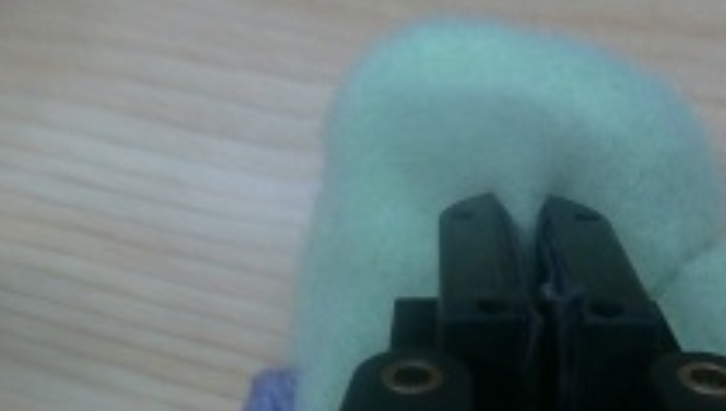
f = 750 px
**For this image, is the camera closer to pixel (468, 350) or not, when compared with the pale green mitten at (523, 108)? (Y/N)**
Y

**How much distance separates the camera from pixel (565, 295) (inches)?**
2.9 in

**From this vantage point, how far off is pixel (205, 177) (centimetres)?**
16.9 cm

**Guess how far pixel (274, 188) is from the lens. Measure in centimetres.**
16.4 cm

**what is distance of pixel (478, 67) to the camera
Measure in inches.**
3.9 in

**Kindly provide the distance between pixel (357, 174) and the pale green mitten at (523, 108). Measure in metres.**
0.024 m

